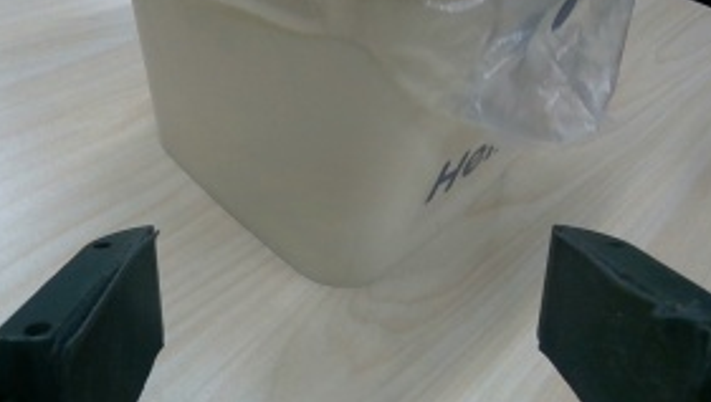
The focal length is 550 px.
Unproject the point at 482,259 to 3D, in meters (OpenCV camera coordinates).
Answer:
(0.056, 0.026, 0.252)

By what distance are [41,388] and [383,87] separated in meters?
0.113

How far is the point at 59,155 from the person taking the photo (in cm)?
25.3

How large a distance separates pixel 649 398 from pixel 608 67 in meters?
0.154

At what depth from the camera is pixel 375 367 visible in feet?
0.673

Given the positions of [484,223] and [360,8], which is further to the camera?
[484,223]

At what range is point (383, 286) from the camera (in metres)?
0.232

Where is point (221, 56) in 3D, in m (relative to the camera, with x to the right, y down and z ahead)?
(-0.045, -0.048, 0.184)

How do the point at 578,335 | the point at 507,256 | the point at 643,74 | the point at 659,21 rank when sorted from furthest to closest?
the point at 659,21, the point at 643,74, the point at 507,256, the point at 578,335

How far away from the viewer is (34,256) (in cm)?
21.2

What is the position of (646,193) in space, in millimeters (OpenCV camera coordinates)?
(155, -4, 308)

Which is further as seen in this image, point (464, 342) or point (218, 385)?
point (464, 342)

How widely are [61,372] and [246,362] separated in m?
0.141

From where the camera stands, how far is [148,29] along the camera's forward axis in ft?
0.707

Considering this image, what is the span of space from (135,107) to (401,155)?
6.93 inches

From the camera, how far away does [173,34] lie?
0.652 feet

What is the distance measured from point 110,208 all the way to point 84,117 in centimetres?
6.8

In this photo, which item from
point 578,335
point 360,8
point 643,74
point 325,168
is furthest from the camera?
point 643,74

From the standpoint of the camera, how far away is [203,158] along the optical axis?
0.236 metres

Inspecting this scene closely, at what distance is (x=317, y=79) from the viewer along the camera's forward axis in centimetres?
15.9

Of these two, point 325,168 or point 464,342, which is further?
point 464,342

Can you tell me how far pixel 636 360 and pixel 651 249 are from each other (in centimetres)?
22.6

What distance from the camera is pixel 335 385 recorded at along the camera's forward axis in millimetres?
197
